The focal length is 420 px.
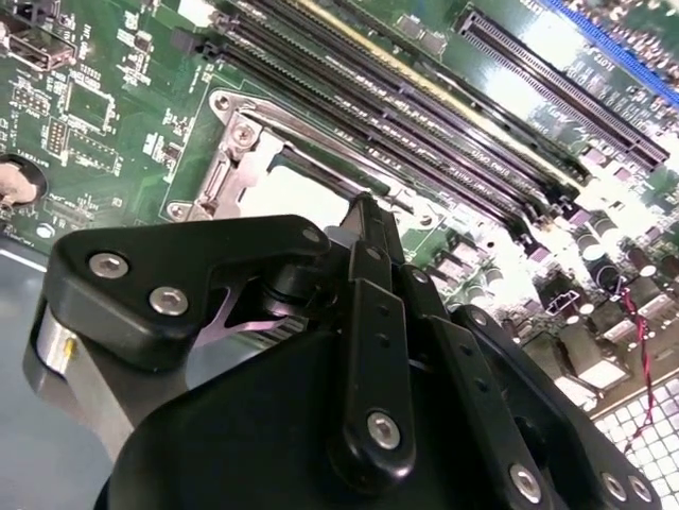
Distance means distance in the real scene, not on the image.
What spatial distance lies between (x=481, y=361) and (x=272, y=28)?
12.1 cm

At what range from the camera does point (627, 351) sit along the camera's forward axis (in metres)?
0.20

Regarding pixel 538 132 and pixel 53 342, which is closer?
pixel 53 342

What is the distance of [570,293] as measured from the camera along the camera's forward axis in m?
0.19

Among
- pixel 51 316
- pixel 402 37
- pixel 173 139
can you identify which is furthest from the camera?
pixel 173 139

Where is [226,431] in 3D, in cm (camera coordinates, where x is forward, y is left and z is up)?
(6.1, 1.6, -2.6)

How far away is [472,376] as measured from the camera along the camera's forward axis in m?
0.09

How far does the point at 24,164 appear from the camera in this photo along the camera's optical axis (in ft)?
0.58

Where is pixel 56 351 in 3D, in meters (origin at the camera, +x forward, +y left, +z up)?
(0.076, 0.051, -0.018)

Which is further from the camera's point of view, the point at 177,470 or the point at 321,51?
the point at 321,51

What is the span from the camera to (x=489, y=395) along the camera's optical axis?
0.274 feet

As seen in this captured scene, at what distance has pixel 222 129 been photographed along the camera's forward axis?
16.5 centimetres

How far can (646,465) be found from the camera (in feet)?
0.56

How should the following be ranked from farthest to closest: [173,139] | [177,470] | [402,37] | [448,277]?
[448,277], [173,139], [402,37], [177,470]

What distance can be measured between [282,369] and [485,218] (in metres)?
0.13

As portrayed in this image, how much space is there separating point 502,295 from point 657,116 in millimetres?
96

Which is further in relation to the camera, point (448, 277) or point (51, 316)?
point (448, 277)

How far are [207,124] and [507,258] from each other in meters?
0.14

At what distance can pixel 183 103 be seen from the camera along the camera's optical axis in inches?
6.31

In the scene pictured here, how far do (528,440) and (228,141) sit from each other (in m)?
0.14

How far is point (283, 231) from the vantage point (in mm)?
110

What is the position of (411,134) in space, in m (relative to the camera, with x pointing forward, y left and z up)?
(0.157, -0.027, 0.044)

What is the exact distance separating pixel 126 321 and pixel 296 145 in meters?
0.11
